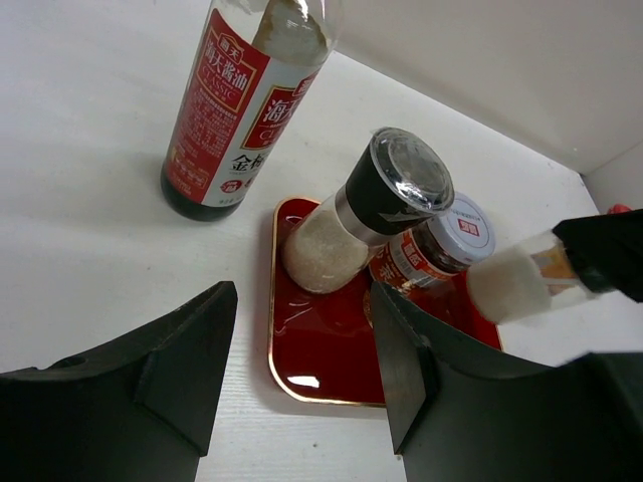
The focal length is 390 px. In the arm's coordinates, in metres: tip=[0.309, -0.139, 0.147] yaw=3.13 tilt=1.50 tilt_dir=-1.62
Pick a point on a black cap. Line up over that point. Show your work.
Black cap: pixel (604, 245)
Going straight down, the gripper lands at: (200, 380)
Error right in the image ~ 0.217 m
Error up in the image ~ 0.080 m
Image right, in the arm's axes = (cos(yaw), sin(yaw)) = (cos(3.13), sin(3.13)) = (-1.000, 0.012)
Image up, in the arm's axes = (-sin(yaw), cos(yaw)) = (-0.012, -1.000)
Move = error right * image right + error up * image up = 0.217 * (-1.000, 0.012) + 0.080 * (-0.012, -1.000) = (-0.218, -0.077) m
Goal = tip + move = (0.309, -0.139) + (-0.218, -0.077) = (0.091, -0.216) m
Distance to move = sqrt((-0.218)**2 + (-0.077)**2) = 0.231 m
Lined up to begin with (within 0.02 m)? 0.231 >= 0.02, so no
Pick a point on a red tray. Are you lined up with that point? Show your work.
Red tray: pixel (323, 355)
Going straight down, the gripper lands at: (200, 380)
Error right in the image ~ 0.088 m
Error up in the image ~ 0.030 m
Image right, in the arm's axes = (cos(yaw), sin(yaw)) = (cos(3.13), sin(3.13)) = (-1.000, 0.012)
Image up, in the arm's axes = (-sin(yaw), cos(yaw)) = (-0.012, -1.000)
Move = error right * image right + error up * image up = 0.088 * (-1.000, 0.012) + 0.030 * (-0.012, -1.000) = (-0.088, -0.029) m
Goal = tip + move = (0.309, -0.139) + (-0.088, -0.029) = (0.221, -0.168) m
Distance to move = sqrt((-0.088)**2 + (-0.029)**2) = 0.093 m
Lined up (within 0.02 m)? 0.093 >= 0.02, so no
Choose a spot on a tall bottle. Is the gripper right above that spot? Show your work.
Tall bottle: pixel (264, 49)
Going straight down, the gripper lands at: (200, 380)
Error right in the image ~ -0.034 m, after correcting for the viewing angle (in raw pixels, the point is right of the landing spot)
Error up in the image ~ 0.108 m
Image right, in the arm's axes = (cos(yaw), sin(yaw)) = (cos(3.13), sin(3.13)) = (-1.000, 0.012)
Image up, in the arm's axes = (-sin(yaw), cos(yaw)) = (-0.012, -1.000)
Move = error right * image right + error up * image up = -0.034 * (-1.000, 0.012) + 0.108 * (-0.012, -1.000) = (0.033, -0.108) m
Goal = tip + move = (0.309, -0.139) + (0.033, -0.108) = (0.342, -0.247) m
Distance to move = sqrt(0.033**2 + (-0.108)**2) = 0.113 m
Lined up (within 0.02 m)? 0.113 >= 0.02, so no
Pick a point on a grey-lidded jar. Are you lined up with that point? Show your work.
Grey-lidded jar: pixel (398, 186)
Going straight down, the gripper lands at: (200, 380)
Error right in the image ~ 0.058 m
Error up in the image ~ 0.080 m
Image right, in the arm's axes = (cos(yaw), sin(yaw)) = (cos(3.13), sin(3.13)) = (-1.000, 0.012)
Image up, in the arm's axes = (-sin(yaw), cos(yaw)) = (-0.012, -1.000)
Move = error right * image right + error up * image up = 0.058 * (-1.000, 0.012) + 0.080 * (-0.012, -1.000) = (-0.059, -0.079) m
Goal = tip + move = (0.309, -0.139) + (-0.059, -0.079) = (0.250, -0.218) m
Distance to move = sqrt((-0.059)**2 + (-0.079)**2) = 0.099 m
Lined up (within 0.02 m)? 0.099 >= 0.02, so no
